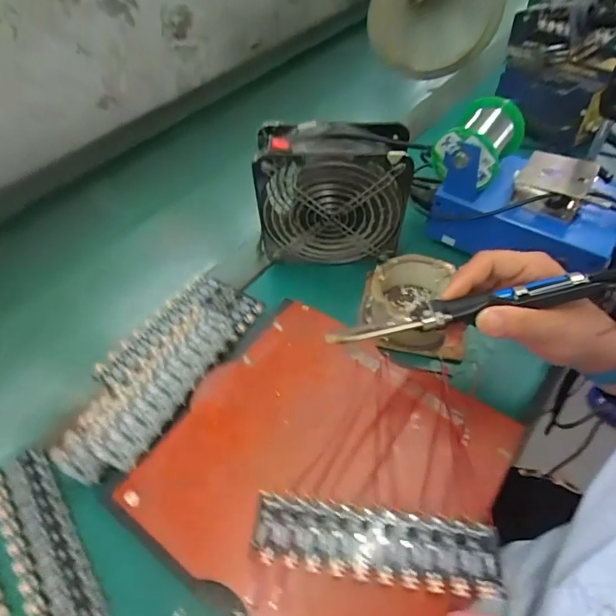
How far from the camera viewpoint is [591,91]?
1.784ft

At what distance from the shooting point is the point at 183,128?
701mm

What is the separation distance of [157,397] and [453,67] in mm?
623

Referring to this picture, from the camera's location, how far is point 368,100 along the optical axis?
83.3 cm

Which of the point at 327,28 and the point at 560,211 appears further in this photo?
the point at 327,28

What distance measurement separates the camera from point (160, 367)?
15.29 inches

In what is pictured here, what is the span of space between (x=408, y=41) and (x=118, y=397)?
0.677 meters

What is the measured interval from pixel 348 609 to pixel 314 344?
0.195 meters

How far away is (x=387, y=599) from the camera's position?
10.75 inches

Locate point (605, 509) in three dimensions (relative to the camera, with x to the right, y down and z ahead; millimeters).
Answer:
(184, 125, 264)

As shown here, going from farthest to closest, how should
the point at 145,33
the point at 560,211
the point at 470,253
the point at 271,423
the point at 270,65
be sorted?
the point at 270,65
the point at 145,33
the point at 470,253
the point at 560,211
the point at 271,423

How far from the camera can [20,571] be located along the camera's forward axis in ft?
1.042

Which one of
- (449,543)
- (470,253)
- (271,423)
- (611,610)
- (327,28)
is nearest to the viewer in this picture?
(611,610)

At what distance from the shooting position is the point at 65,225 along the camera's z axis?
0.602m

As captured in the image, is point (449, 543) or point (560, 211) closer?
point (449, 543)

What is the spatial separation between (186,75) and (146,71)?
95 mm

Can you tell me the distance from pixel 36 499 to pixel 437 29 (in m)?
0.820

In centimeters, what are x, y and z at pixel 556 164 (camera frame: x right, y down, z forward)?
(25.9, -15.0, 44.3)

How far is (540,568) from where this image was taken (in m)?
0.368

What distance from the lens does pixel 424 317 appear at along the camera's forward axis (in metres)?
0.292

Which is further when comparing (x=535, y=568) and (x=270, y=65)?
(x=270, y=65)

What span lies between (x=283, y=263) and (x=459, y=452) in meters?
0.277

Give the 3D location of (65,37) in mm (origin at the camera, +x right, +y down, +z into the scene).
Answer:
(-360, -401, 632)
